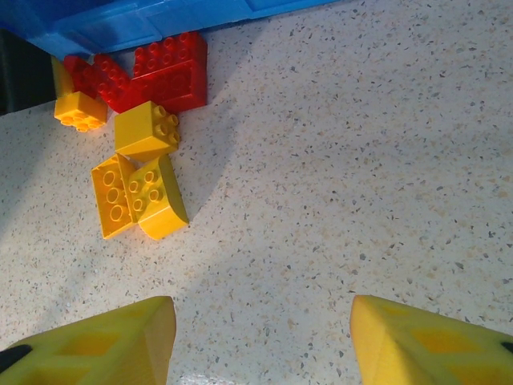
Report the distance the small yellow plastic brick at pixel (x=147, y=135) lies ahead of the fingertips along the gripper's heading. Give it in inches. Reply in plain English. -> Something like 6.4 inches.
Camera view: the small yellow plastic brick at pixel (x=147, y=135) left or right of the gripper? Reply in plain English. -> Left.
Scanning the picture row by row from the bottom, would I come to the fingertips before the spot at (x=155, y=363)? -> No.
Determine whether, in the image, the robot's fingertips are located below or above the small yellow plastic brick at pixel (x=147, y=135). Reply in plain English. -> In the image, the robot's fingertips are below the small yellow plastic brick at pixel (x=147, y=135).
